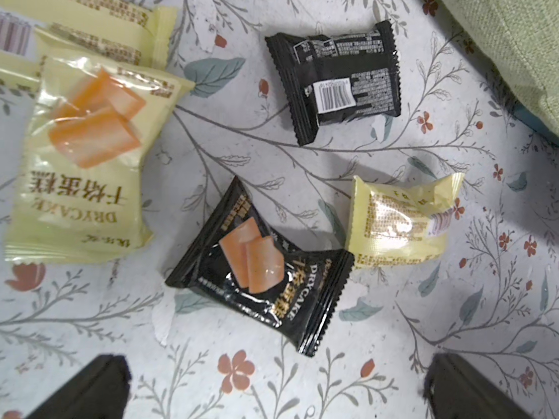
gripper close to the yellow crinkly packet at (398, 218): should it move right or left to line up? right
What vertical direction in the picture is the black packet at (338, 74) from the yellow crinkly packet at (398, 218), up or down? up
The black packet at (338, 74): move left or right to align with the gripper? left
